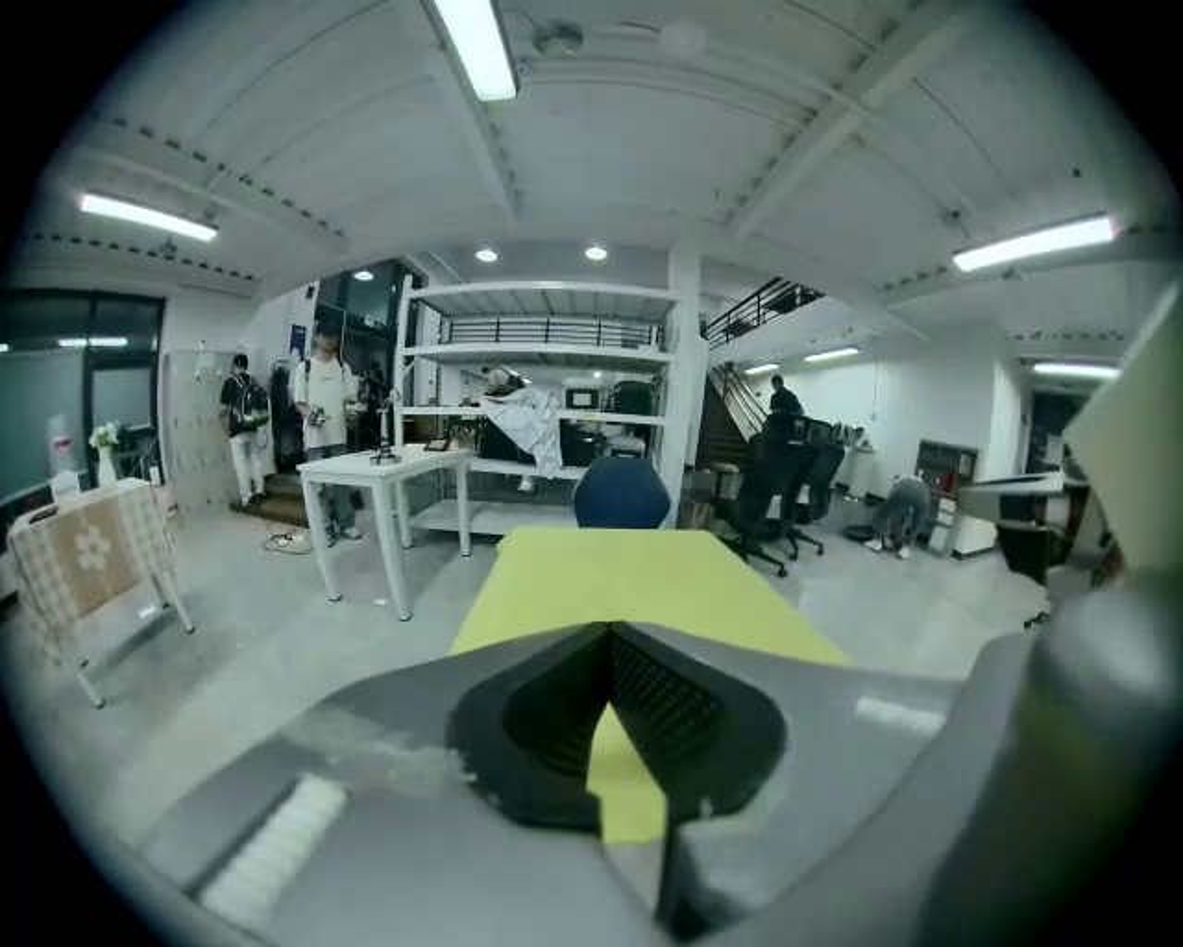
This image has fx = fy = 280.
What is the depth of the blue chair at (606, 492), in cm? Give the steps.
Real size ≈ 42.0 cm
Edge pixels: (573, 492), (666, 492)
Size in pixels = 666 − 573 = 93 px
Distance = focal length × real size / size in pixels = 280 × 42.0 / 93 = 126.5 cm
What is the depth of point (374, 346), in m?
5.001
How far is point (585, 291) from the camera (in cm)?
164.7
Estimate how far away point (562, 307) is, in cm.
196.9
